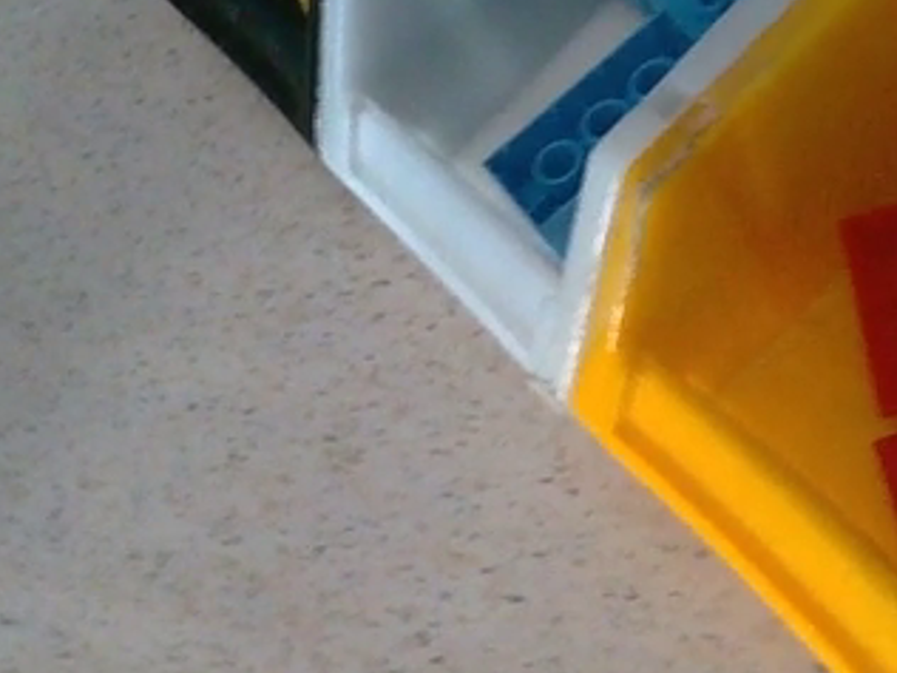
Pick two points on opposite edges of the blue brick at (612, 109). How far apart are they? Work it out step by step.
Actual span ≈ 5.9 cm
Edge pixels: (514, 195), (685, 46)
Span in the image = √((685 − 514)² + (195 − 46)²) = 227 px
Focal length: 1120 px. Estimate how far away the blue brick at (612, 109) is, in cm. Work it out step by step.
Depth = focal length × actual span ÷ span in the image = 1120 × 5.9 ÷ 227 = 29.1 cm
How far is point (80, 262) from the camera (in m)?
0.414
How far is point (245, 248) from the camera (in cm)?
37.4
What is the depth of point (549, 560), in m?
0.285
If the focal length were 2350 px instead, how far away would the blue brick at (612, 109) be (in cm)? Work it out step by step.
Depth = focal length × actual span ÷ span in the image = 2350 × 5.9 ÷ 227 = 61.1 cm
